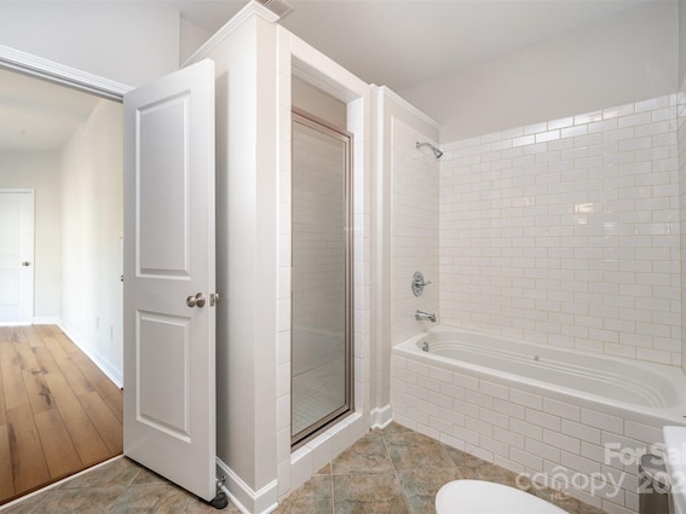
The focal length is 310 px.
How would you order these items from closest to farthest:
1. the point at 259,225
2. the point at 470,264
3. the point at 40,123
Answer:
the point at 259,225 → the point at 470,264 → the point at 40,123

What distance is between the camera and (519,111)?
8.14 feet

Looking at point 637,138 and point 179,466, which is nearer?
point 179,466

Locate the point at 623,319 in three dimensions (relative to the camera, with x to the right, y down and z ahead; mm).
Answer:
(1858, 418, 2079)

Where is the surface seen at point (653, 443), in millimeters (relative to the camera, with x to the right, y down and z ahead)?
(1365, 819, 1379)

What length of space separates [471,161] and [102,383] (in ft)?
12.3

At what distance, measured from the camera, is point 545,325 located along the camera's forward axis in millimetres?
2379

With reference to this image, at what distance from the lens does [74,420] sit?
7.07ft

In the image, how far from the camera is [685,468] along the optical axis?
2.09 ft

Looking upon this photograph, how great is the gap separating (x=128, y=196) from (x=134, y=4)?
113 cm

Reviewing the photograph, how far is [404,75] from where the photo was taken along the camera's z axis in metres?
2.86

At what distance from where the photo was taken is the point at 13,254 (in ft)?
16.3

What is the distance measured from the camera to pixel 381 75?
9.35 ft

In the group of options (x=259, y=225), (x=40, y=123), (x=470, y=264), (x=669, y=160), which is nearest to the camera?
(x=259, y=225)

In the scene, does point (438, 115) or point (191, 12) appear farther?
point (438, 115)

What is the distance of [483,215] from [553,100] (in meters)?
0.95

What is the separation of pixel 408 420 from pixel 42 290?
5.98 meters

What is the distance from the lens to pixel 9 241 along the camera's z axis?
494 cm

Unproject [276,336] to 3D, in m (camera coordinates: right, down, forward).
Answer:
(-0.32, 0.39, 1.52)

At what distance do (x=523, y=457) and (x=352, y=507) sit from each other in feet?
3.19

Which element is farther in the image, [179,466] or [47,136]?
[47,136]

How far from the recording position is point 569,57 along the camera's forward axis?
7.43 ft

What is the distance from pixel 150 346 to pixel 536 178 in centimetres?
282
